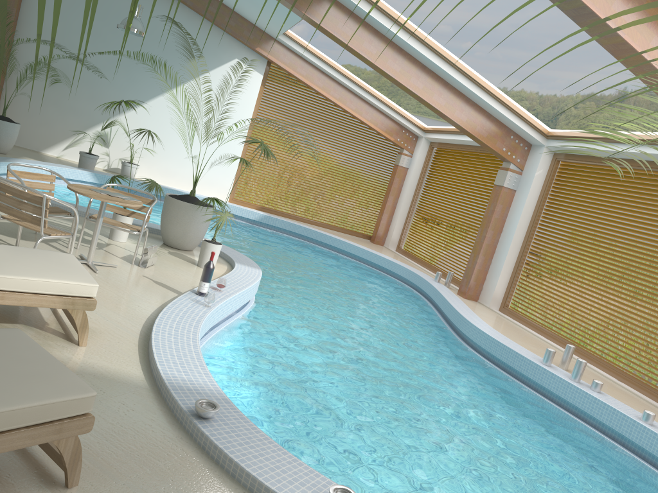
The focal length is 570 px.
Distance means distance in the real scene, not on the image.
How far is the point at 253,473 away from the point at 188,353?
4.60 ft

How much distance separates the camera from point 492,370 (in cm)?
725

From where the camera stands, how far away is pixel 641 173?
27.8 ft

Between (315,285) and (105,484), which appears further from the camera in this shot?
(315,285)

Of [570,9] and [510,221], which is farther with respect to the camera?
[510,221]

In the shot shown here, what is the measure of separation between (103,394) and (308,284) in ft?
19.4

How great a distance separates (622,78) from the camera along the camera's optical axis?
16609 millimetres

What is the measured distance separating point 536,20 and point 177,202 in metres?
15.8

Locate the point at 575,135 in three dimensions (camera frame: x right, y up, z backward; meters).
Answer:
(3.96, 1.78, -9.16)

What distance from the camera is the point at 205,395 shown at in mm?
3410

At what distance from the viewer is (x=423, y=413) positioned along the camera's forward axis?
16.8ft

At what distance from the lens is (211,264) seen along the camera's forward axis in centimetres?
539

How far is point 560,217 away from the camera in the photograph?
391 inches

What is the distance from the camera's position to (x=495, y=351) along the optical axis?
751cm

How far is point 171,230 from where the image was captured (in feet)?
24.1

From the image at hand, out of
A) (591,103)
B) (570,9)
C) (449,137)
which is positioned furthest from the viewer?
(591,103)

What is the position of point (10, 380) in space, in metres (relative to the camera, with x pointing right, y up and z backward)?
(-1.24, -0.52, -2.21)

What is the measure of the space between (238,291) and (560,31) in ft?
54.5

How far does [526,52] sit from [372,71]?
211 inches

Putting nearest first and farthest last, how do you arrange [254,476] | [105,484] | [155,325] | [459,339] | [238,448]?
[105,484] → [254,476] → [238,448] → [155,325] → [459,339]

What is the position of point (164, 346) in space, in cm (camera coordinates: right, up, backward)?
(-114, -70, -395)

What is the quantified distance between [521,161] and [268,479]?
894 cm

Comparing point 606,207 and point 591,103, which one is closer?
point 606,207
